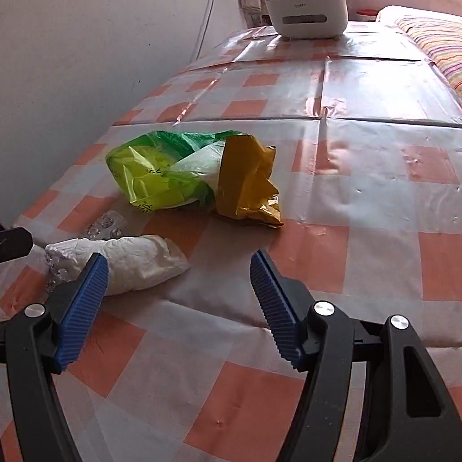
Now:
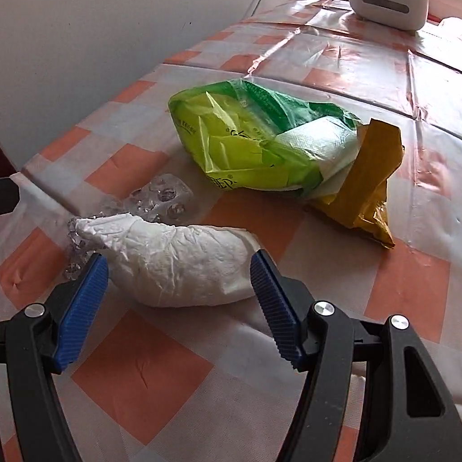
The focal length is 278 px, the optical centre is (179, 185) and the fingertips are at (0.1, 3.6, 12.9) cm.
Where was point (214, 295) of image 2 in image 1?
[136, 279]
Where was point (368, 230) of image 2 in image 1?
[256, 217]
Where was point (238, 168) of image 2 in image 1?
[154, 195]
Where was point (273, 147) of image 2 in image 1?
[169, 175]
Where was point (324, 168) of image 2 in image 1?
[210, 181]
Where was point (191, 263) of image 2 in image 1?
[117, 260]
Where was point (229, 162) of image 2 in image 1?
[148, 193]
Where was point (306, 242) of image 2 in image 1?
[212, 237]
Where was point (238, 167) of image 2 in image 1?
[153, 195]
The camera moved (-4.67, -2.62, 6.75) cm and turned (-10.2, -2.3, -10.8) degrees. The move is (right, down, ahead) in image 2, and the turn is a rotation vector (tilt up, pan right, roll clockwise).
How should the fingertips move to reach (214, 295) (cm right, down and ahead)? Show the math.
Match in image 1: (136, 279)
Lens distortion: small
With the camera's turn undone = (136, 279) rotated by (10.2, 2.3, 10.8) degrees = (137, 218)
Parallax in x = 137 − 214 = -77 px
Pixels from centre = 137 − 179 = -42 px
Depth = (focal length × move right − pixels from centre × move ahead) / parallax = (278 × (-4.67) − (-42) × 6.75) / (-77) = (-1298.26 − (-283.5)) / (-77) = -1014.76 / (-77) = 13.2 cm
Right of the camera ≈ 1.8 cm
Down from the camera ≈ 5.6 cm
Offset = (right, down, depth) − fingertips = (1.8, 5.6, 13.2) − (0.1, 3.6, 12.9) = (1.7, 2.0, 0.3) cm
If I closed now, would that point be between the fingertips? no
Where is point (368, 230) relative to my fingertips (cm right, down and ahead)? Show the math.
Match in image 1: (256, 217)
Lens distortion: too large to triangulate
Depth ≈ 13.0 cm
Right of the camera ≈ 10.8 cm
Down from the camera ≈ 2.6 cm
Offset = (right, down, depth) − fingertips = (10.8, 2.6, 13.0) − (0.1, 3.6, 12.9) = (10.7, -1.0, 0.1) cm
If I closed now, would that point be between the fingertips? no
